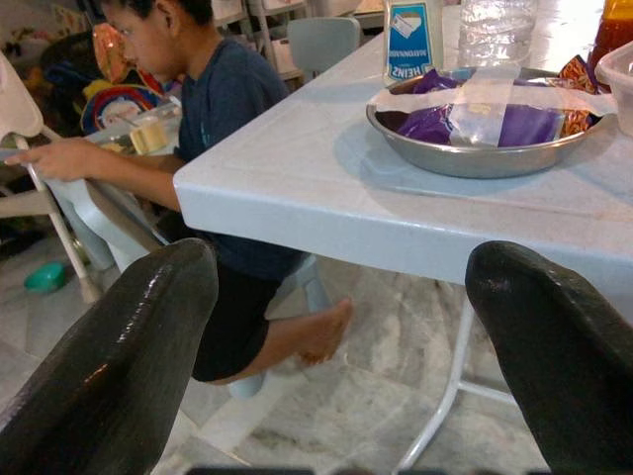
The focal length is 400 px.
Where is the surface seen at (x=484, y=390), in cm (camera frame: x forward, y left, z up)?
(79.2, -32.0, -29.8)

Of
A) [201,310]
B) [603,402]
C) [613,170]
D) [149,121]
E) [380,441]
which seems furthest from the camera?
[149,121]

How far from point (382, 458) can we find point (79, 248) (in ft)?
3.90

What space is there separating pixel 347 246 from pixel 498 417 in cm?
80.2

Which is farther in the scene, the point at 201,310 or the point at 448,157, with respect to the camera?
the point at 448,157

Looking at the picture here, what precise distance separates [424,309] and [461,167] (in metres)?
0.93

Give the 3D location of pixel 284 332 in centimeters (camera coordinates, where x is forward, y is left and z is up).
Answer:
(85.9, 7.7, -20.1)

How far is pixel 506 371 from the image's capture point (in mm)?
88

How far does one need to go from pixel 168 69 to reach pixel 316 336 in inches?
25.35

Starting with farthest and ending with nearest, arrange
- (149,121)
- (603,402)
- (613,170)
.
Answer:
(149,121)
(613,170)
(603,402)

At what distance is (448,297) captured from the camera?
3.804 ft

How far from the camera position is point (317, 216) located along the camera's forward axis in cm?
27.4

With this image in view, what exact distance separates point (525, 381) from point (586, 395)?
0.67 inches

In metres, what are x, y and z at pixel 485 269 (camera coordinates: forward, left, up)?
(0.095, -0.039, -0.007)

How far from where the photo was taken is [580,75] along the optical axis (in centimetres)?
30.0

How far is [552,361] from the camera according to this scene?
0.233 feet

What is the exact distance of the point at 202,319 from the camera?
0.09m

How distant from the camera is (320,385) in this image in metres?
1.00

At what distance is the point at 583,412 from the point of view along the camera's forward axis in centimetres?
6.5

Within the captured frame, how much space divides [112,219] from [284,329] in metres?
0.40

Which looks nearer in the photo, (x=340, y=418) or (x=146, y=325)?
(x=146, y=325)

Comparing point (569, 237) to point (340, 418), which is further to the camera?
point (340, 418)

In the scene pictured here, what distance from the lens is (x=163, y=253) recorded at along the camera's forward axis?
8.0 centimetres
